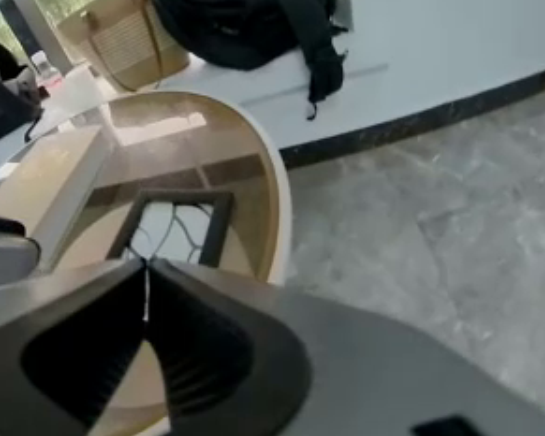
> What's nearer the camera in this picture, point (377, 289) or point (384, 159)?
Point (377, 289) is closer.
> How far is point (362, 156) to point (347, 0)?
Estimated: 18.1 inches.
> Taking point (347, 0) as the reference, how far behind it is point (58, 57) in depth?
Point (58, 57) sits 5.2 inches further back.
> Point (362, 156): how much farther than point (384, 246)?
Something like 6.1 inches.
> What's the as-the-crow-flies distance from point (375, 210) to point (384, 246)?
My estimate is 4.0 inches.
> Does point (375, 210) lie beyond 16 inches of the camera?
yes
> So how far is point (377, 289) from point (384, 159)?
About 15.0 inches.
